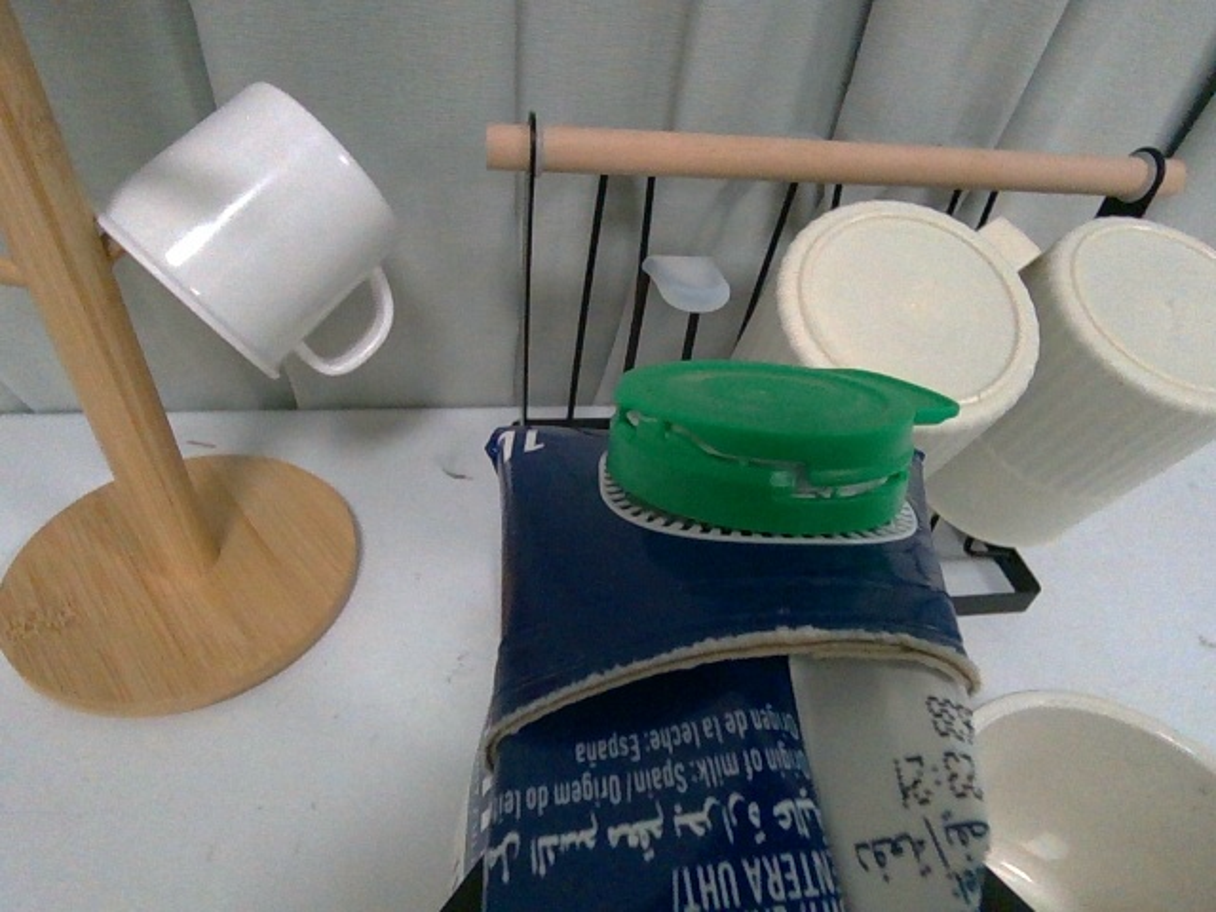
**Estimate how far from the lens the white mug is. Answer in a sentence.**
The depth at the white mug is 21.6 centimetres.

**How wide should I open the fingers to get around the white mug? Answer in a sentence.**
To grasp the white mug, the gripper must open about 8.8 centimetres.

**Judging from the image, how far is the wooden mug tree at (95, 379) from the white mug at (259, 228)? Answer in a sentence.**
The distance of the wooden mug tree from the white mug is about 6.9 centimetres.

